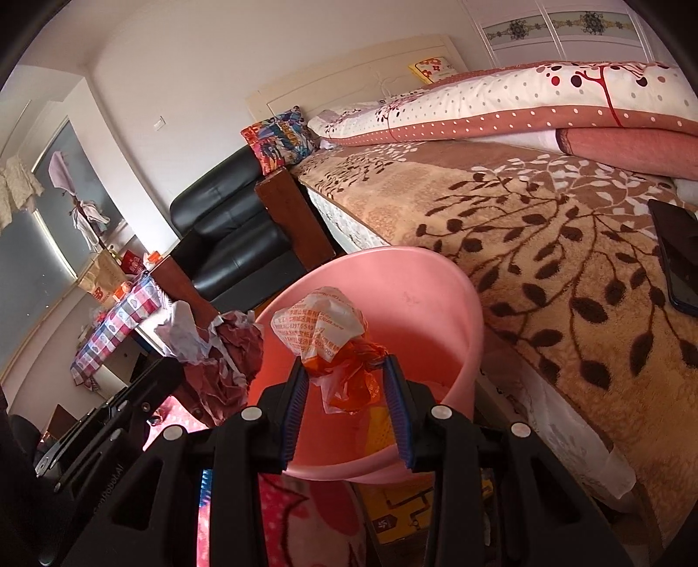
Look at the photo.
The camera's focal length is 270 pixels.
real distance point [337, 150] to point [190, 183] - 1174 millimeters.
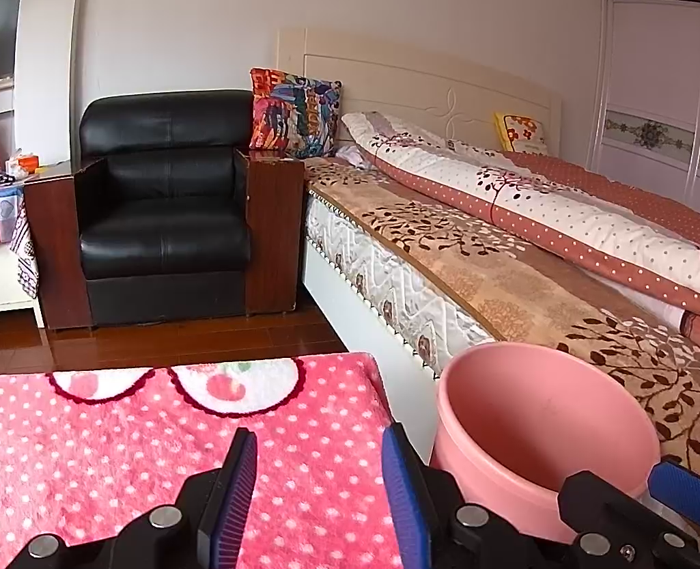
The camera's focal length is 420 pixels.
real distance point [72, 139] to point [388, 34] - 1586 millimeters.
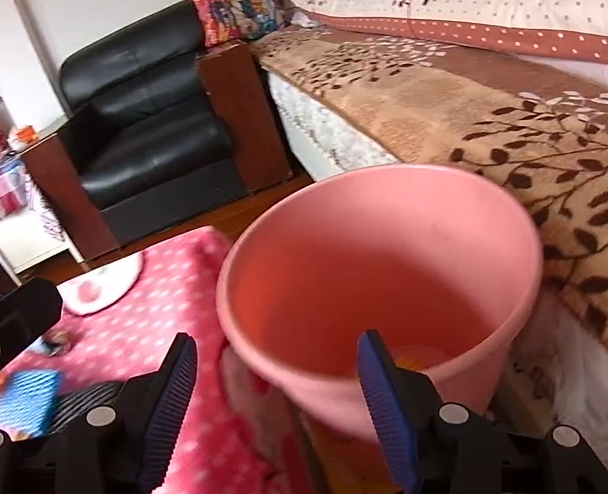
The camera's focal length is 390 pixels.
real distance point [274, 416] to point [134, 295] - 171 millimeters.
